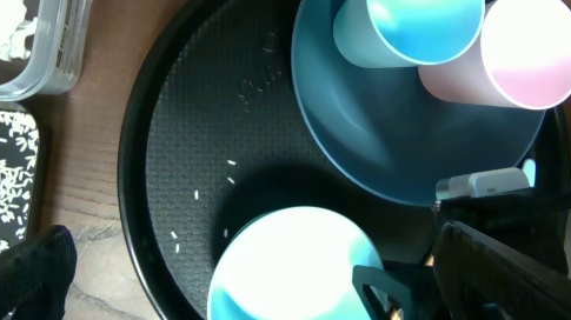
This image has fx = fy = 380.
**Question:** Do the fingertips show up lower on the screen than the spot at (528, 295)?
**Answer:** no

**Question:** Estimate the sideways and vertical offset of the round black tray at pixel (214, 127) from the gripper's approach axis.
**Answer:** 1.2 in to the left, then 2.5 in down

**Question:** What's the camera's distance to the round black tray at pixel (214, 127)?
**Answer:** 11.2 in

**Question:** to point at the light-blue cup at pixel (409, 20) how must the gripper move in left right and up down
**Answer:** 4.3 in to the right, then 0.4 in up

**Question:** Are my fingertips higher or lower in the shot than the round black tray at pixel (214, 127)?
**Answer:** lower

